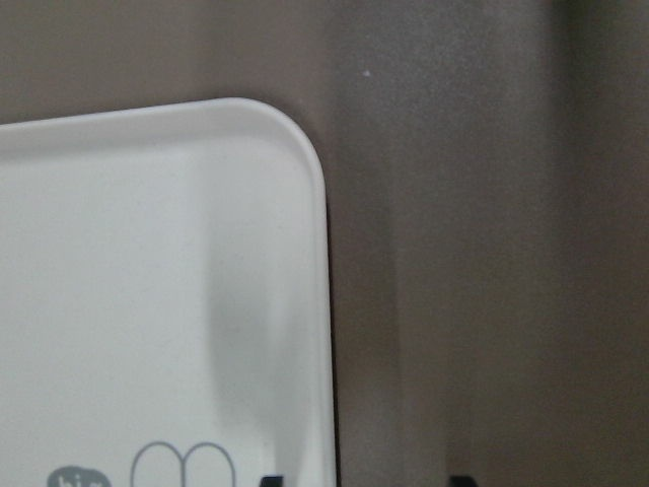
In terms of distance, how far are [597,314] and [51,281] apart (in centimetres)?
20.1

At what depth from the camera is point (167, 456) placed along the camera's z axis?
0.570 ft

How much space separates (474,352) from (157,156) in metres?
0.137

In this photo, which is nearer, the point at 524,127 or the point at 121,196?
the point at 524,127

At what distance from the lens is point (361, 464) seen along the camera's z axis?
160mm

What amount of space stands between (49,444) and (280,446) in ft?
0.317

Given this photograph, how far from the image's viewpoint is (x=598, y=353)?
0.144 metres

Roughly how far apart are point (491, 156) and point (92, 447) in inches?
7.19

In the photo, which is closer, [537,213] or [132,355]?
[537,213]

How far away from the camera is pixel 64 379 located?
0.186 m

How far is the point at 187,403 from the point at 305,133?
109 millimetres

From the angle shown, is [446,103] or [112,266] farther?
[112,266]

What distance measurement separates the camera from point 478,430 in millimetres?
151

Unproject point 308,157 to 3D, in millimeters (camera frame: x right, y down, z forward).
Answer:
(-6, -29, 163)

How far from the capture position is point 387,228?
0.533 feet

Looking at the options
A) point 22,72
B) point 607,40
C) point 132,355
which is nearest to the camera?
point 607,40

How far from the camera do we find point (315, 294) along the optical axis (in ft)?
0.536

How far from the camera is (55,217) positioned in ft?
0.628

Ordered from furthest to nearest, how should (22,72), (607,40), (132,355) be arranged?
(22,72) > (132,355) > (607,40)

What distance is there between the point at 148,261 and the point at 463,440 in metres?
0.130

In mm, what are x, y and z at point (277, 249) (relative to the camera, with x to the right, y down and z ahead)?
(-18, 3, 170)

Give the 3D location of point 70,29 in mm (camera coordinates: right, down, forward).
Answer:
(-109, -91, 200)

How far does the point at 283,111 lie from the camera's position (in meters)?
0.174
